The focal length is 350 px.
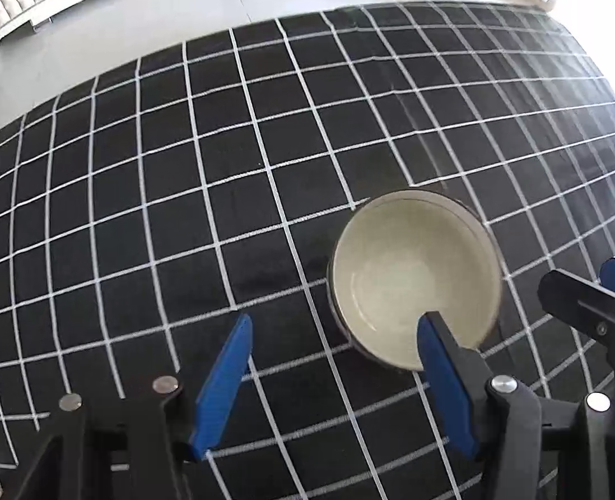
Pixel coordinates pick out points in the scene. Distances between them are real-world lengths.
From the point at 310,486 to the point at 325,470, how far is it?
0.65 inches

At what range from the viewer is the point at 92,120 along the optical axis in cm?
26.6

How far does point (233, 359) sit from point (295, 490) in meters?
0.163

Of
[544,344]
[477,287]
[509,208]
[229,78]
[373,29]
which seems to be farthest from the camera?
[373,29]

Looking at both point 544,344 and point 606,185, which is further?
point 606,185

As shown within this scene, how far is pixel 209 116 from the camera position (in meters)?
0.269

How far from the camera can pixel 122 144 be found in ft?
0.851

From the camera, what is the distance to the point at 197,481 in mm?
192

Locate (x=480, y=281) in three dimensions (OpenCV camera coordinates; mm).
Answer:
(103, 20, 186)

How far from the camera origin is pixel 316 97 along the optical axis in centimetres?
27.8

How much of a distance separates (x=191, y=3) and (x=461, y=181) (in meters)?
1.156

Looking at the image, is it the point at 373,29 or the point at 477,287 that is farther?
the point at 373,29

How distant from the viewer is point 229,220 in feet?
0.803

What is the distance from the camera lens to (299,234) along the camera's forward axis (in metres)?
0.244

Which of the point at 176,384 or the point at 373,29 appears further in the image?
the point at 373,29

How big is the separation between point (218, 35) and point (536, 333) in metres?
0.410

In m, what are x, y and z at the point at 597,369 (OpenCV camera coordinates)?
(0.263, 0.118, 0.218)

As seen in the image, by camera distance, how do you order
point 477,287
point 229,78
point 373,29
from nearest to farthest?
point 477,287
point 229,78
point 373,29

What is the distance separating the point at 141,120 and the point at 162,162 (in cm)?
5.5

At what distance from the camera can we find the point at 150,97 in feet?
0.897

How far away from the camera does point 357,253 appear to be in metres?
0.198

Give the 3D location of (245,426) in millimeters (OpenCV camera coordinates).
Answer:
(-43, 118, 206)

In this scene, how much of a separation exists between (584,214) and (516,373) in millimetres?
178
